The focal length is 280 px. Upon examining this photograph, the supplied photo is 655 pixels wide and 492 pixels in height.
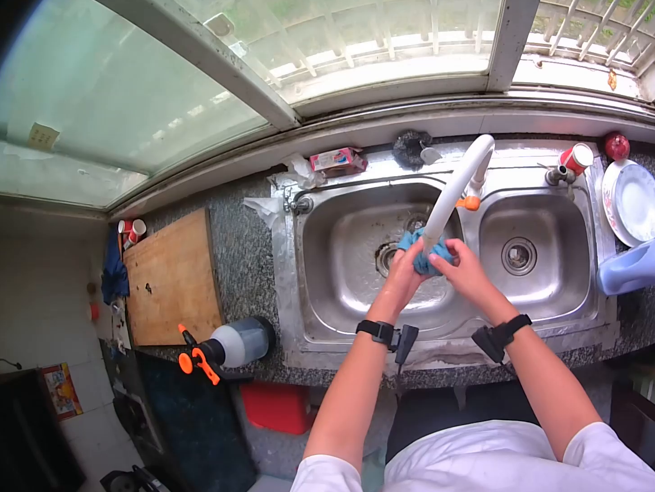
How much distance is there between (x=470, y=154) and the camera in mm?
283

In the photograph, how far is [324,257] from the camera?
2.678ft

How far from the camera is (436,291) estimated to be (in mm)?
734

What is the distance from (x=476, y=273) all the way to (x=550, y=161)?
36.3 centimetres

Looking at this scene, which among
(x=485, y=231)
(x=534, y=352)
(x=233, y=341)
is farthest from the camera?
(x=485, y=231)

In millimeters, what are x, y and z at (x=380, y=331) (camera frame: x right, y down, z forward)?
(83, 137, 426)

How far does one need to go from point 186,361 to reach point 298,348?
0.980 ft

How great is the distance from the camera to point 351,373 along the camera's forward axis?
37.9 centimetres

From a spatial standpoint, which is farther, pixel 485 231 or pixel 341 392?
pixel 485 231

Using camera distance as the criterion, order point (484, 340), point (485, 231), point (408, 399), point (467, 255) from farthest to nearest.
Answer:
point (408, 399) > point (485, 231) > point (467, 255) > point (484, 340)

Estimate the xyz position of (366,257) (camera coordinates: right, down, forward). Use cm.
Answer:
(11.4, 3.2, 81.5)

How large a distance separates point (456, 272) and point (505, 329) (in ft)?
0.433

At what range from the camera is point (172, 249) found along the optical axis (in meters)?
0.844

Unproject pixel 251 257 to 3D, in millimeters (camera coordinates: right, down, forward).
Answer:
(-212, 30, 749)

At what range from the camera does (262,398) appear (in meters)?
1.048

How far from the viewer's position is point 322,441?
0.314 meters

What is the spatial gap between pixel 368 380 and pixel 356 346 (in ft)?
0.190

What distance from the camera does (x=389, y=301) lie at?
447 mm

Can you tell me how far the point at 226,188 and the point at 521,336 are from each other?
82.4cm

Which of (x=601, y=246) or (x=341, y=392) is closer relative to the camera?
(x=341, y=392)

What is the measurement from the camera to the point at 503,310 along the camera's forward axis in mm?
359

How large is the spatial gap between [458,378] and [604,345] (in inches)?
15.88
